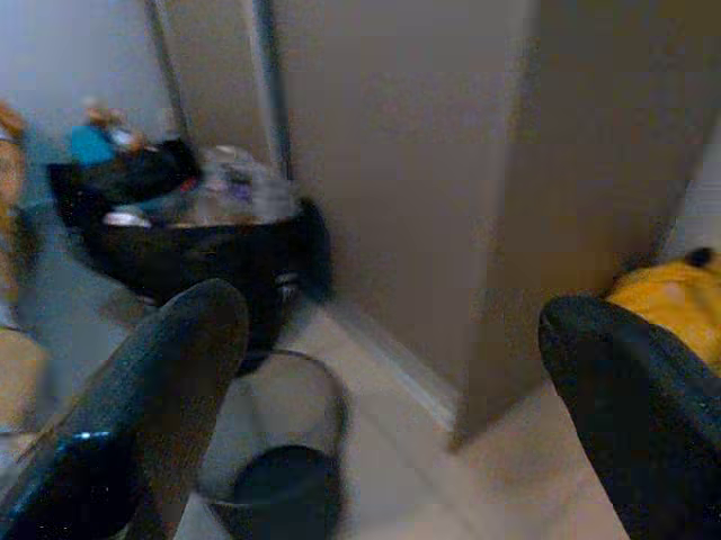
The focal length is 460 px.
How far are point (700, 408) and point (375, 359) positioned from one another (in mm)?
995

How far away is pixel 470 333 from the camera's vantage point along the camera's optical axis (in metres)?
0.707

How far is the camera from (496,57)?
1.675 feet

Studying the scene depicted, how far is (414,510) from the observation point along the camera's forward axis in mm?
800

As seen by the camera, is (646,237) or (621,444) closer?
(621,444)

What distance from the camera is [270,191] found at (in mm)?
964

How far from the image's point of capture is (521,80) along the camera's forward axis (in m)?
0.490

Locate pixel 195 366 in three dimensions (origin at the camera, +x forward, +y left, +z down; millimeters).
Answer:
(76, 27, 17)

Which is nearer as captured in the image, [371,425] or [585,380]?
[585,380]

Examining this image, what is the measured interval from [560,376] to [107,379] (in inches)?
3.21

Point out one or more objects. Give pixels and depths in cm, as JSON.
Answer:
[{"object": "bin", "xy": [276, 461], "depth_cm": 83.5}]

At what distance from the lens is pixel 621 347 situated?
73 mm

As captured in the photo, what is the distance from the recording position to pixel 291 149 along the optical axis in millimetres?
1013

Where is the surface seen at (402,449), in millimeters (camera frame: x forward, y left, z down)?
(878, -81, 356)

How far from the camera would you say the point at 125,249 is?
3.095ft

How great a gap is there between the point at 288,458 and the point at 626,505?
2.776 feet

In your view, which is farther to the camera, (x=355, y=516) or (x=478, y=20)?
(x=355, y=516)

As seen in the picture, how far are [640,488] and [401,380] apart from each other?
94.4 centimetres
